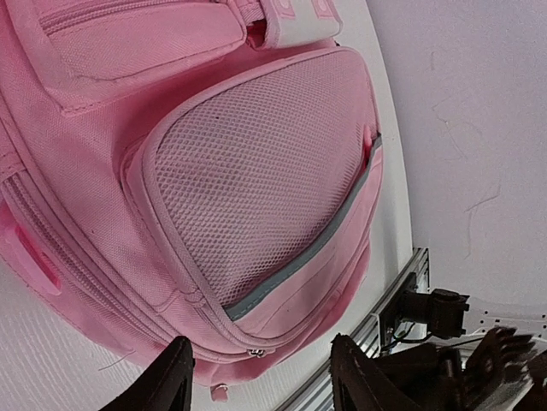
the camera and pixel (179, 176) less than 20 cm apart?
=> Yes
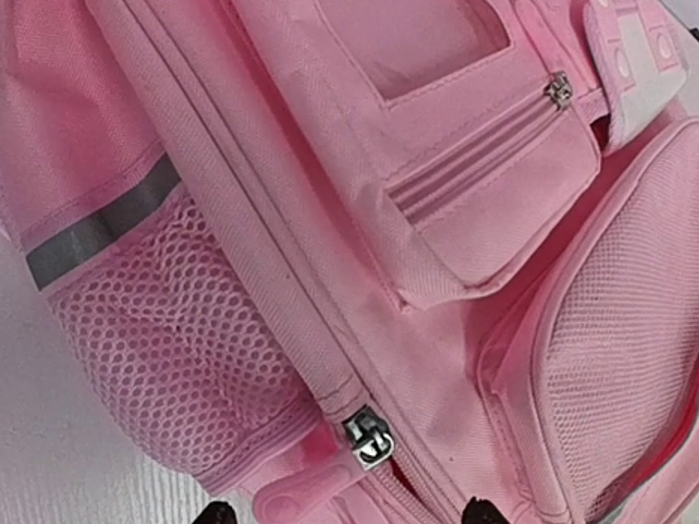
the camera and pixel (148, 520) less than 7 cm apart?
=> No
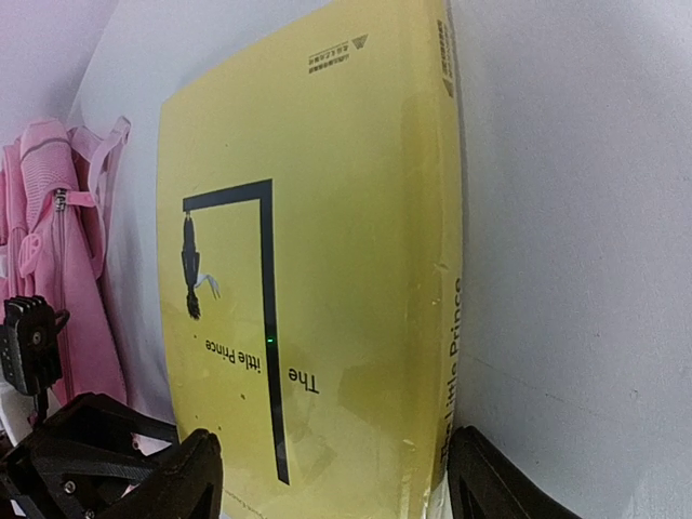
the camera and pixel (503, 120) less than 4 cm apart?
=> No
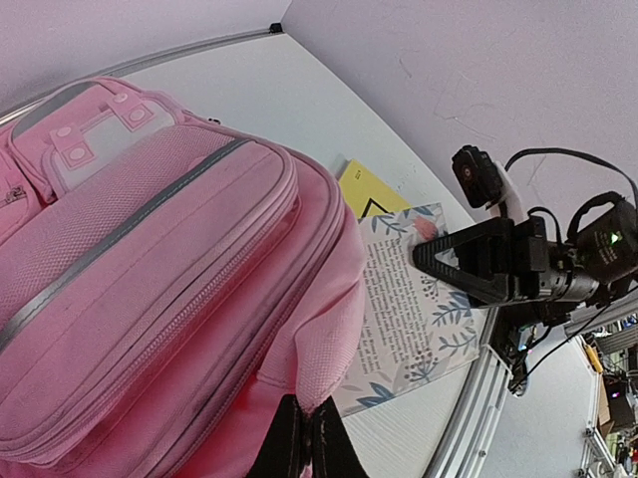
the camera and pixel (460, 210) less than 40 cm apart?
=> No
